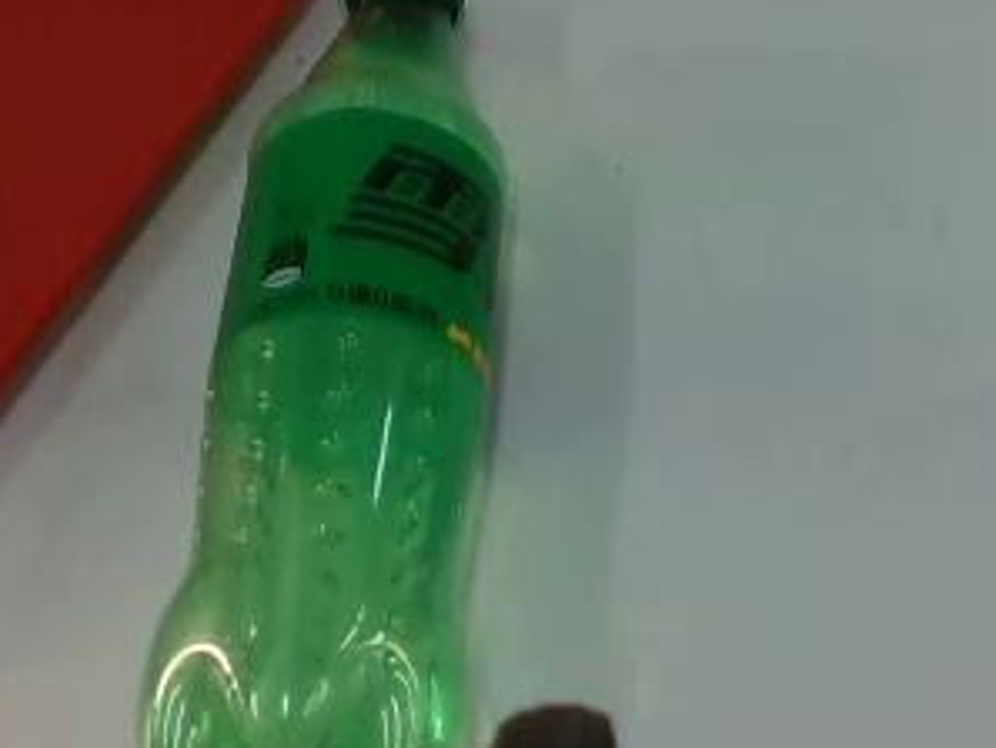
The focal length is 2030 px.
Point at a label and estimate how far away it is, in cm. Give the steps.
Position in the image: (372, 212)
Endpoints: (242, 212), (496, 255)
Span in the image = √((496 - 242)² + (255 - 212)²) = 258 px
True span ≈ 5.8 cm
Distance = focal length · true span / span in the image = 2030 · 5.8 / 258 = 45.6 cm
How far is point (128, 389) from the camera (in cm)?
49.5
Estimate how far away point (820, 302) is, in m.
0.50
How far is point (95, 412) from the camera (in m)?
0.49
